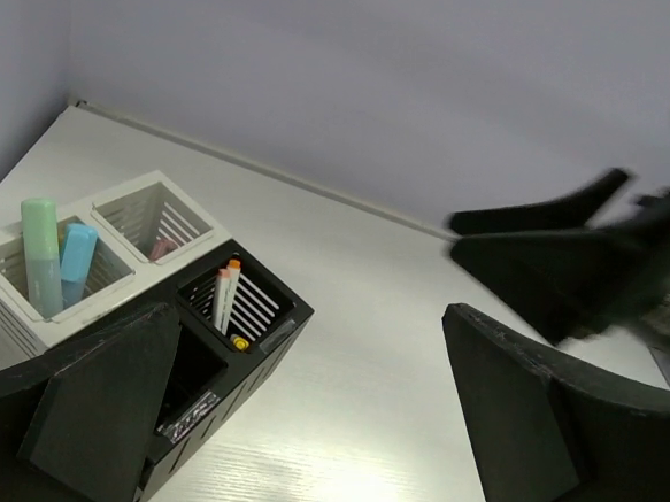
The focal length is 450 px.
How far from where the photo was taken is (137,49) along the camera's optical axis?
64.7 cm

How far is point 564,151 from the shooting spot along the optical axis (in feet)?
2.477

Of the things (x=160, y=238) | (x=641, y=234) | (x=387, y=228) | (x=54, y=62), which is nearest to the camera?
(x=641, y=234)

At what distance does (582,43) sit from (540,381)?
2.323 ft

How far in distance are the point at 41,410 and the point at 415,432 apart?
1.648ft

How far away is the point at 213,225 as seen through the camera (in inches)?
16.93

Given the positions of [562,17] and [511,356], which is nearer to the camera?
[511,356]

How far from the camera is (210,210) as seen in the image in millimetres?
625

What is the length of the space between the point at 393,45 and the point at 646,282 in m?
0.527

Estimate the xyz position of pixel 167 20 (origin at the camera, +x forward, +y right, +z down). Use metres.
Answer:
(0.619, -0.232, -0.319)

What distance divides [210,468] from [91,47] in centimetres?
59.8

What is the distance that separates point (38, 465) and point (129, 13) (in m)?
0.687

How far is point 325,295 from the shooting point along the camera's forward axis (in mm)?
610

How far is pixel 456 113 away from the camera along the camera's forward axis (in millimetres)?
712

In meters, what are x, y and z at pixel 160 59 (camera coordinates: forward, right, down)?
(0.656, -0.256, -0.281)

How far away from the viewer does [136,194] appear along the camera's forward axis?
1.382 ft

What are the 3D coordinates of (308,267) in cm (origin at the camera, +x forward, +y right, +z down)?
(63.3, -3.7, 2.3)

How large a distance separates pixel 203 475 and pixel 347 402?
0.178 metres

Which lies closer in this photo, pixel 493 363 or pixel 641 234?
pixel 493 363

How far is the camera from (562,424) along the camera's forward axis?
7.6cm

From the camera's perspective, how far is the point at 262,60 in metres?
0.658

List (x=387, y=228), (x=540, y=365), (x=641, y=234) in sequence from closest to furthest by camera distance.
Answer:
1. (x=540, y=365)
2. (x=641, y=234)
3. (x=387, y=228)

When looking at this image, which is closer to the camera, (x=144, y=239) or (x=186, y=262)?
(x=186, y=262)
